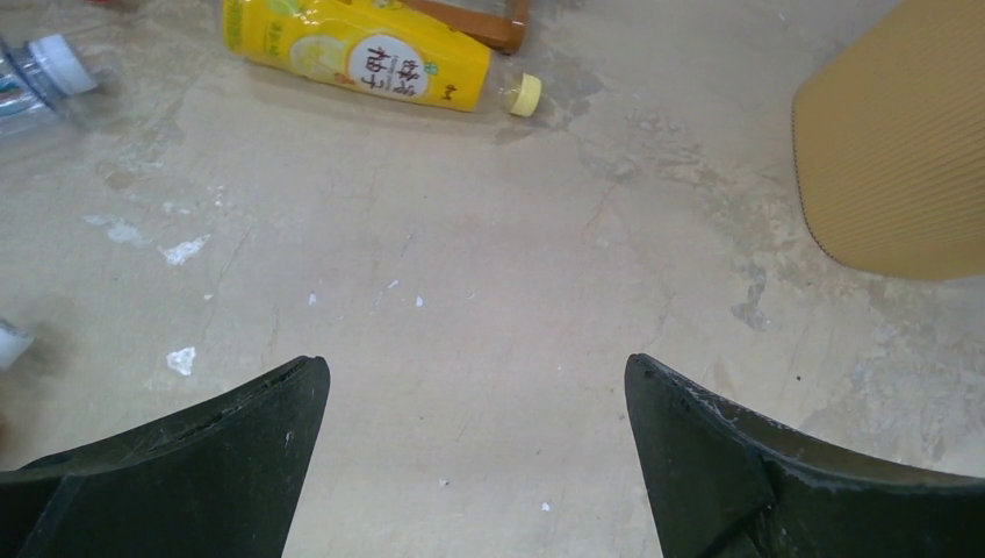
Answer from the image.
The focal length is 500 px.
<question>Is the yellow-orange bin at column 893, row 151 at a distance of less than 20 cm from the tips of the gripper fingers?</question>
<answer>Nope</answer>
<question>Is the yellow bottle at column 360, row 52 at a distance of less than 60 cm from the tips of the gripper fingers?</question>
<answer>Yep</answer>
